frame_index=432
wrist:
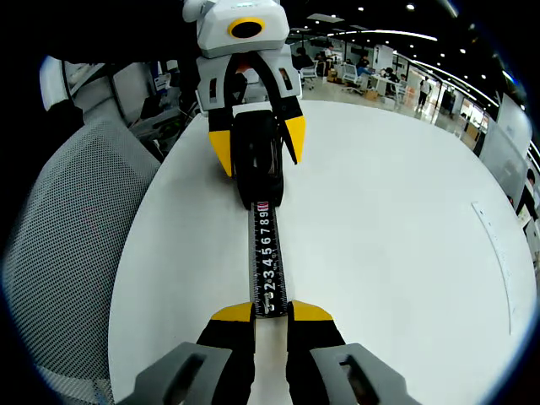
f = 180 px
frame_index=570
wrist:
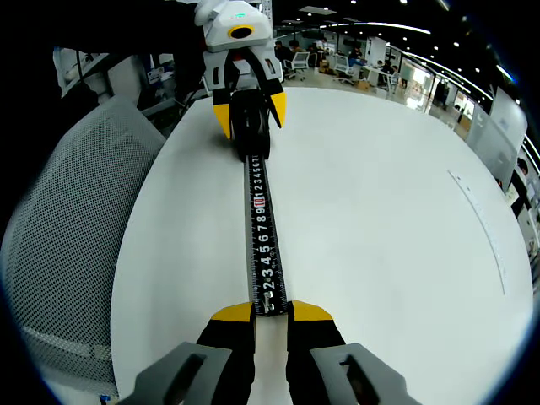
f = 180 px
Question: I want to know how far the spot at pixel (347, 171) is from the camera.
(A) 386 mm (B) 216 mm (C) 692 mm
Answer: (B)

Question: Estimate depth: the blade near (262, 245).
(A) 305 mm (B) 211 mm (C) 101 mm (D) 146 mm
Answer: (D)

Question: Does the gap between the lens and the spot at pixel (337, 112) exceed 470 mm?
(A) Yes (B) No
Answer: (B)

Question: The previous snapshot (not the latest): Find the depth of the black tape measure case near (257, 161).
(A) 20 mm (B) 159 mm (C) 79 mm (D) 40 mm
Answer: (B)

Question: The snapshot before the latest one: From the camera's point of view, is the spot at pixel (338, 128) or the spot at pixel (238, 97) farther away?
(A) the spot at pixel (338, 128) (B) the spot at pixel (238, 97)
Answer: (B)

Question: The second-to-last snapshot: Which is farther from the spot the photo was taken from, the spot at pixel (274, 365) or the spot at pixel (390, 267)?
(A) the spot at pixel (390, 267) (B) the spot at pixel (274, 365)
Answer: (A)

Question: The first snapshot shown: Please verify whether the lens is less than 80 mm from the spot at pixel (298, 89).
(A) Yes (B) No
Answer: (B)

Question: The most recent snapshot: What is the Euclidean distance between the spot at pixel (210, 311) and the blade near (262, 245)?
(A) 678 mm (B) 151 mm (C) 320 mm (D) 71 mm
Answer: (D)

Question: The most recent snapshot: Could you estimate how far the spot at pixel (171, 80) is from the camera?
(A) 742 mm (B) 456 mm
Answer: (A)

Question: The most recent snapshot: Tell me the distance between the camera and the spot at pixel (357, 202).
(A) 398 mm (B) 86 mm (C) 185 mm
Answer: (C)

